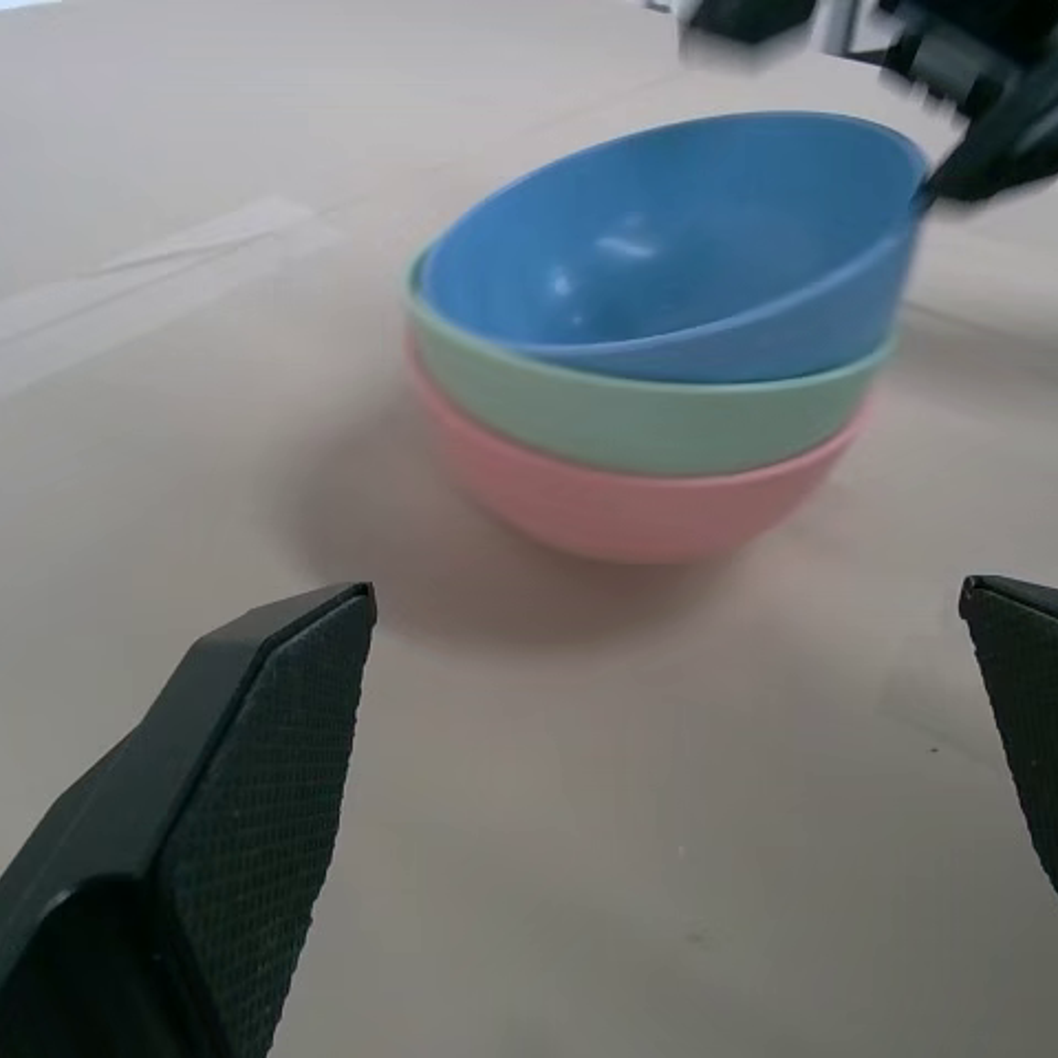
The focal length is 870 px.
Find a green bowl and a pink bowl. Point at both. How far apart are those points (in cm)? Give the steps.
Green bowl: pixel (594, 419), depth: about 18.9 cm
Pink bowl: pixel (587, 512), depth: about 20.8 cm
Gap across the image: about 2.0 cm
Depth gap = 20.8 - 18.9 = 1.9 cm
Total distance = sqrt(gap across the image^2 + depth gap^2) = sqrt(2.0^2 + 1.9^2) = 2.8 cm
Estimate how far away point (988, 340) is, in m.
0.364
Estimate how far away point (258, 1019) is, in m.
0.067
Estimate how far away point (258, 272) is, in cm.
35.3
